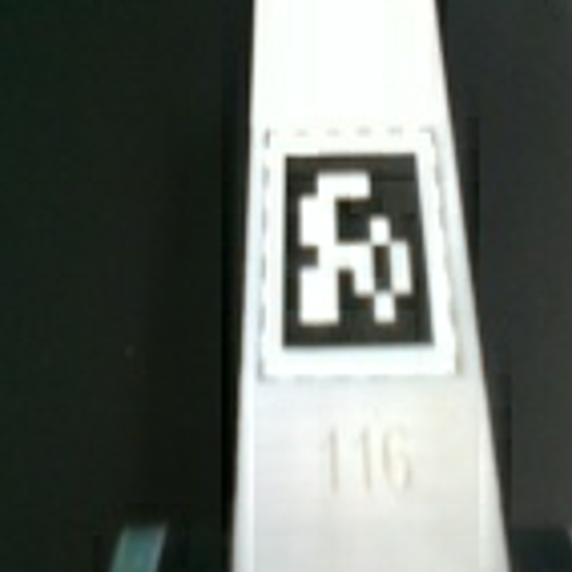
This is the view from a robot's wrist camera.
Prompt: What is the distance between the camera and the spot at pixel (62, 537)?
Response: 10.7 cm

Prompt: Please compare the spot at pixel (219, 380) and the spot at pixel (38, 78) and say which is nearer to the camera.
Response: The spot at pixel (219, 380)

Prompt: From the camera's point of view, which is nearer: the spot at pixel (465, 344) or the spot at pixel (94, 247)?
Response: The spot at pixel (465, 344)

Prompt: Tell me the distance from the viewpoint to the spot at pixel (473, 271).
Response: 12.3 cm

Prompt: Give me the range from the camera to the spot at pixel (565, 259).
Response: 12.3 cm

